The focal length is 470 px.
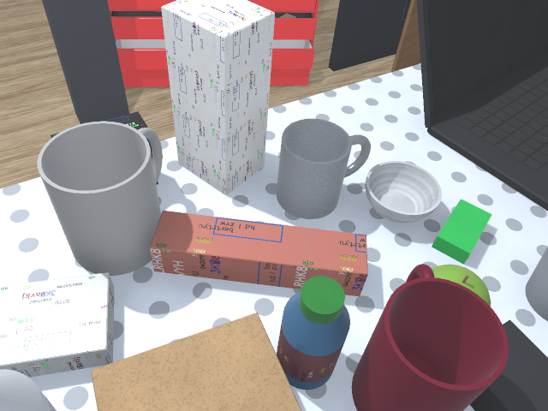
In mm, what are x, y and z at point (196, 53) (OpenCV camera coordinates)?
(-68, -133, 412)

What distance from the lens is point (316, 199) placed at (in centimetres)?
47.8

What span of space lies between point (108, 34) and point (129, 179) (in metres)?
1.542

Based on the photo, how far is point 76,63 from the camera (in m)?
1.716

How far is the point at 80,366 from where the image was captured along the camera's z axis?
14.67 inches

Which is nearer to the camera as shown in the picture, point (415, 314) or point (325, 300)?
point (325, 300)

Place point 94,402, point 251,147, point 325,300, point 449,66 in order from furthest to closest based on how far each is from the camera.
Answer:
1. point 449,66
2. point 251,147
3. point 94,402
4. point 325,300

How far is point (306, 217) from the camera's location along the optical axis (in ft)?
1.636

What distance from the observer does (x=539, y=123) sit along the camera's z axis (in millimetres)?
627

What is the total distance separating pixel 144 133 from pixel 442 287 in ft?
0.941

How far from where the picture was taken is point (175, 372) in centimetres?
33.3

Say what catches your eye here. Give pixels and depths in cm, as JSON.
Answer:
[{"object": "box", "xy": [219, 86], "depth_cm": 41.8}, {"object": "mug", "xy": [112, 212], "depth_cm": 37.8}, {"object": "bottle", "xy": [312, 332], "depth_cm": 32.1}, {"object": "bowl", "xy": [402, 191], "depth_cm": 53.1}]

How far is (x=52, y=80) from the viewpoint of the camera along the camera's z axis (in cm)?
211.0

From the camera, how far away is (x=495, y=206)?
0.533 metres

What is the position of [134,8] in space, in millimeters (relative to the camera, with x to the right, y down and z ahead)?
(-566, -798, 1899)

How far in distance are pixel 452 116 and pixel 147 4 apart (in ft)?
5.341

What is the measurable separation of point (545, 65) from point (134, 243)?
681mm

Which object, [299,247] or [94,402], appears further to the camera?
[299,247]
